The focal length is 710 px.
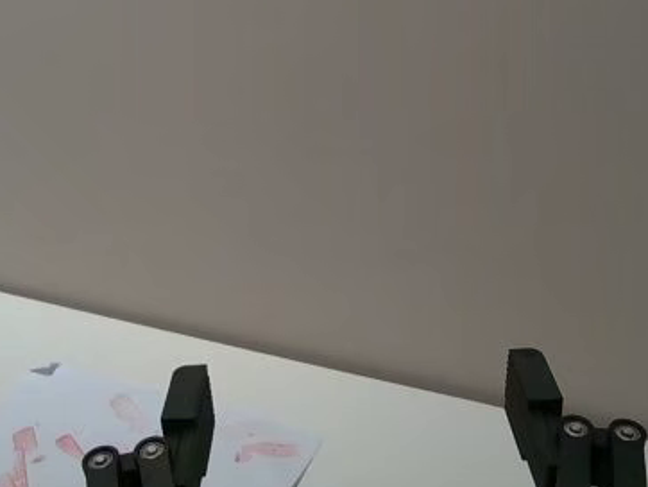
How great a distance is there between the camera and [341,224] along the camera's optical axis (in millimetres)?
476

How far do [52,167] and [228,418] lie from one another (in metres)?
0.230

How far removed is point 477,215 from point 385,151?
2.81 inches

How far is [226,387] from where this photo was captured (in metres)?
0.483

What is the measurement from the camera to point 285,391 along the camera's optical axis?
1.580 ft

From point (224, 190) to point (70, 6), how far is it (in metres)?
0.164

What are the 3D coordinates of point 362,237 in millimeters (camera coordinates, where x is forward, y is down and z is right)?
(475, -5, 26)

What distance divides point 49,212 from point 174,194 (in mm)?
111

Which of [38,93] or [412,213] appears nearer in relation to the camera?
[412,213]

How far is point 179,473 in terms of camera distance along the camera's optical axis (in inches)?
5.63

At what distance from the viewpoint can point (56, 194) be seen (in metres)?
0.534

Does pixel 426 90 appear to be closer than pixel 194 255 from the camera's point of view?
Yes

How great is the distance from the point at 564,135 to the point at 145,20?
0.280m

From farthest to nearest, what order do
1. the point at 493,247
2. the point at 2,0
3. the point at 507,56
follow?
the point at 2,0 → the point at 493,247 → the point at 507,56

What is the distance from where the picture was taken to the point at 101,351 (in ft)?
1.680

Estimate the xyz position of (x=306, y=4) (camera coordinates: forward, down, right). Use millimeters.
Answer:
(429, -149, -11)

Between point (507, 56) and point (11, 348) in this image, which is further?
point (11, 348)

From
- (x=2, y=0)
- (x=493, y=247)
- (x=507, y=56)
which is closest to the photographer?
(x=507, y=56)

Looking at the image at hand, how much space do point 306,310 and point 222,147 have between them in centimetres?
13.0

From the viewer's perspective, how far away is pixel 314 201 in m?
0.476

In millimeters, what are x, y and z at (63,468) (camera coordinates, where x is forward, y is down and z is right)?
(411, 127, -148)

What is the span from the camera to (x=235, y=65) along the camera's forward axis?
1.499 feet

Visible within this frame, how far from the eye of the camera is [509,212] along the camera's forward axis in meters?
0.440
